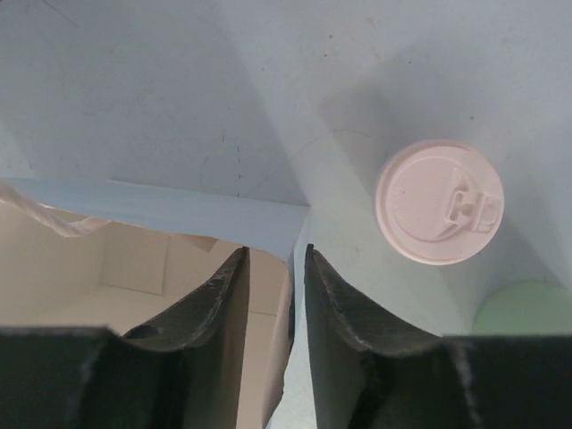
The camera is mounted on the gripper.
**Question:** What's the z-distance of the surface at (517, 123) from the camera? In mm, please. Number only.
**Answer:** 355

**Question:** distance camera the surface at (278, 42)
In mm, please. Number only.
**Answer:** 370

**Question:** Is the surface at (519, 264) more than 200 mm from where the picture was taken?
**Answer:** Yes

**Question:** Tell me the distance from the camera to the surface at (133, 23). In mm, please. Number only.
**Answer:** 382

